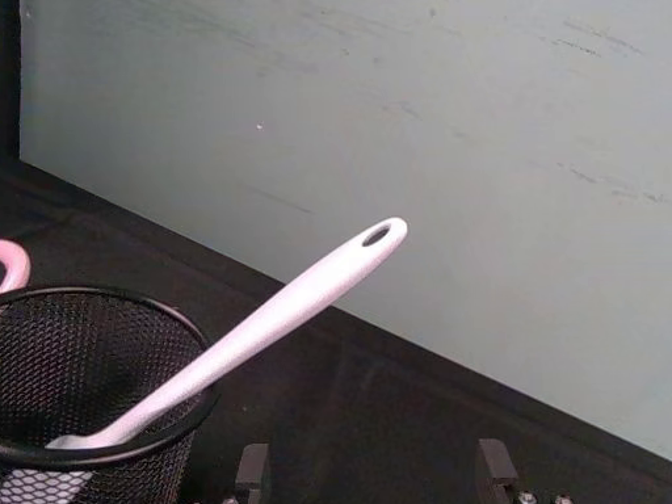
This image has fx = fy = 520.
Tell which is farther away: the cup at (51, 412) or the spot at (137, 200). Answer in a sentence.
The spot at (137, 200) sits farther back.
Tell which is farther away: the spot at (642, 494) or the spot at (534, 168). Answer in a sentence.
The spot at (534, 168) sits farther back.
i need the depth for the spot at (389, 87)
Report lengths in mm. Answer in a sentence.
It's about 678 mm away.
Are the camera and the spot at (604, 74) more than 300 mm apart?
yes
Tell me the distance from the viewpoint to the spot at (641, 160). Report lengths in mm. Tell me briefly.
About 619 mm from the camera.
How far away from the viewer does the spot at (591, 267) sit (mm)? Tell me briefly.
Roughly 675 mm from the viewpoint.
